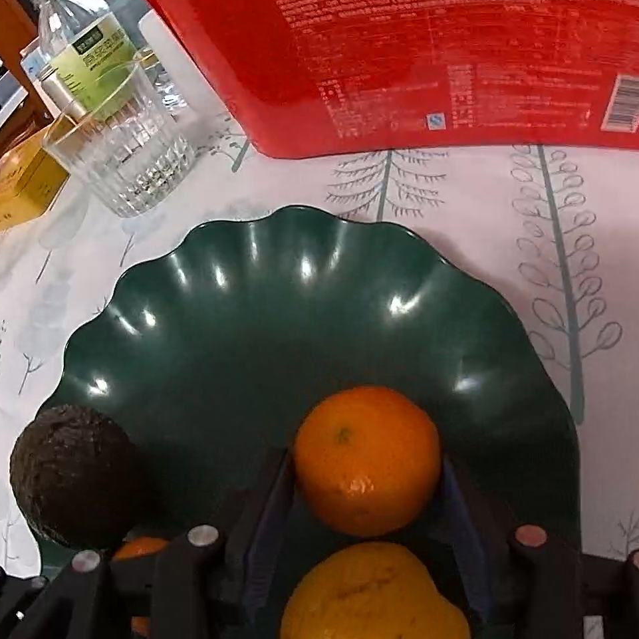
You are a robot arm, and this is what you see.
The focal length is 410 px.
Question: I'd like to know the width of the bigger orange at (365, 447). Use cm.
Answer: Around 4 cm across.

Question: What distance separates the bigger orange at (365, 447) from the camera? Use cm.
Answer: 11 cm.

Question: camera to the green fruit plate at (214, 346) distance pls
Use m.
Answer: I'd estimate 0.17 m.

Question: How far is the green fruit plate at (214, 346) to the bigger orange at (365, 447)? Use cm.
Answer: Estimated: 10 cm.

